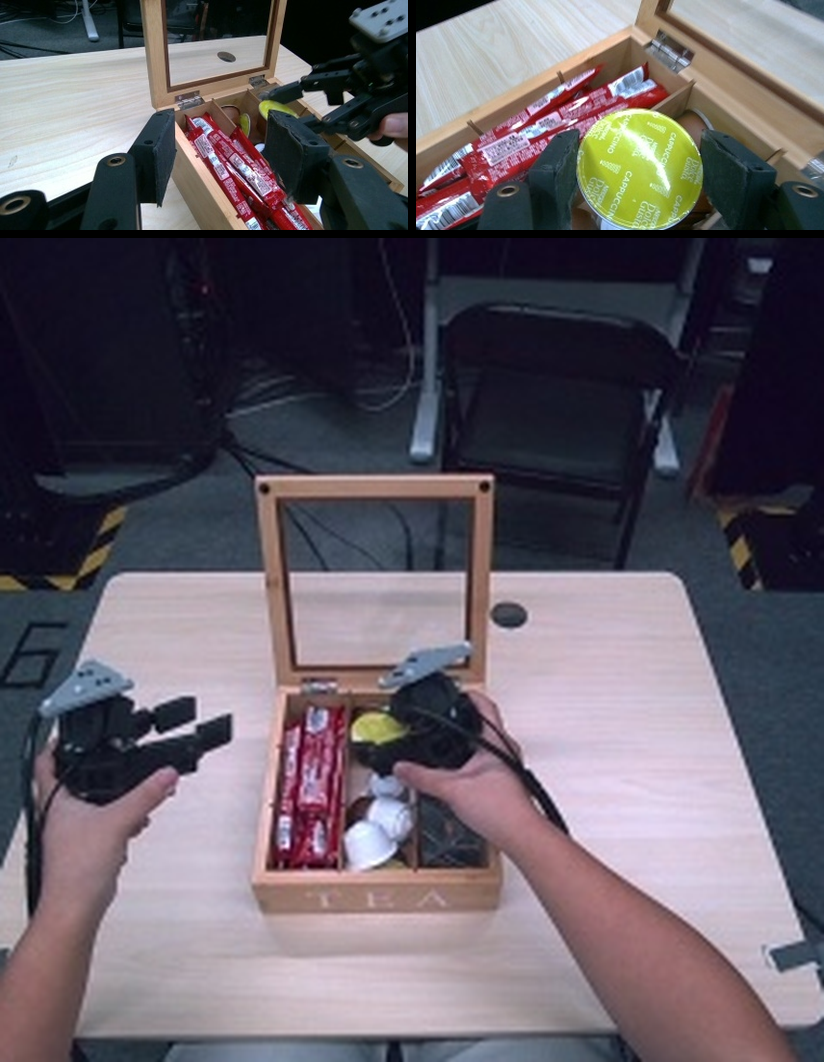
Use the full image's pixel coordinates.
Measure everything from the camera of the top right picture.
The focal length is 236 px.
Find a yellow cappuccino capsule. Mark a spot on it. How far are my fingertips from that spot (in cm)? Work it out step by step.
Where the fingertips would meet: pixel (637, 143), depth ≈ 11.2 cm
Yellow cappuccino capsule: pixel (639, 167), depth ≈ 8.2 cm
Forward = object depth − fingertip depth = 8.2 − 11.2 = -3.0 cm
Right of the fingertips ≈ -0.2 cm
Down from the fingertips ≈ 0.6 cm
Total distance = √(forward² + right² + down²) = √((-3.0)² + (-0.2)² + 0.6²) = 3.1 cm
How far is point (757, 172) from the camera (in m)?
0.066
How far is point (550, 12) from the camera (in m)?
0.344
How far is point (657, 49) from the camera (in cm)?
18.7
